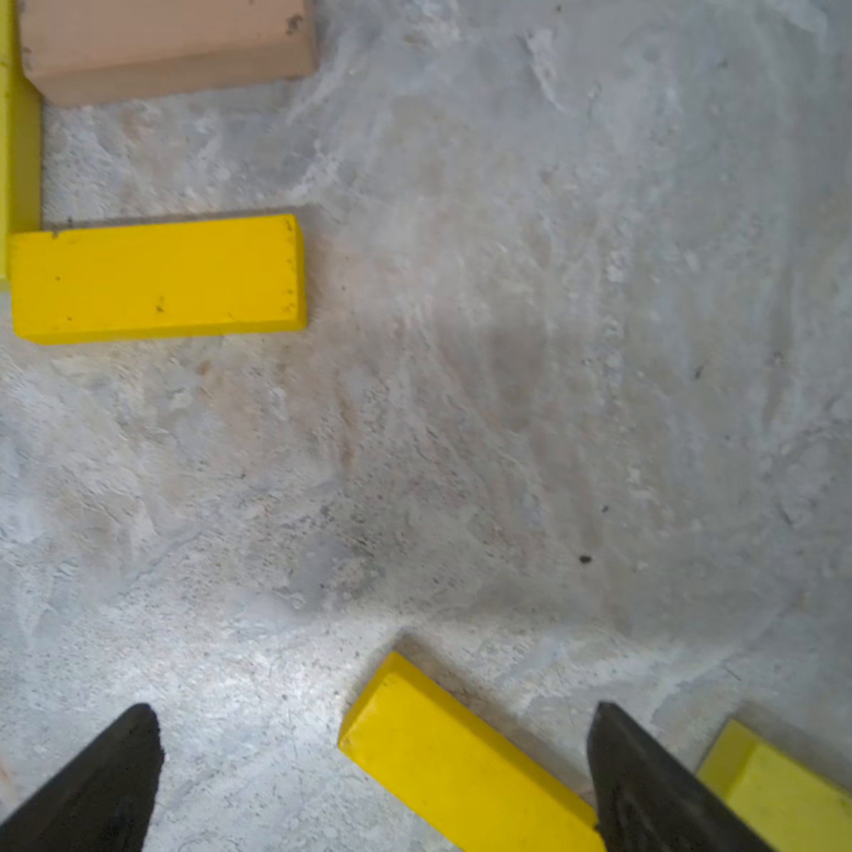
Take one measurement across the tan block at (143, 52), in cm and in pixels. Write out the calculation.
Actual size ≈ 9.1 cm
Edges: (22, 52), (316, 52)
Size in pixels = 316 − 22 = 294 px
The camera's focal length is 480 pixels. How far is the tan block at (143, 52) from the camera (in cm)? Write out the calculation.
Distance = focal length × actual size ÷ size in pixels = 480 × 9.1 ÷ 294 = 14.9 cm
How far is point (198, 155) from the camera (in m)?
0.161
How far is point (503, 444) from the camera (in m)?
0.154
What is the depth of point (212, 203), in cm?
16.1
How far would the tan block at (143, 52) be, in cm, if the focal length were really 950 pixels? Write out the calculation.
Distance = focal length × actual size ÷ size in pixels = 950 × 9.1 ÷ 294 = 29.4 cm
